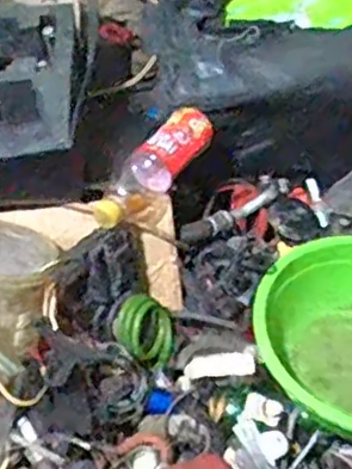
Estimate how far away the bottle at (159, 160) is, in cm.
81.3
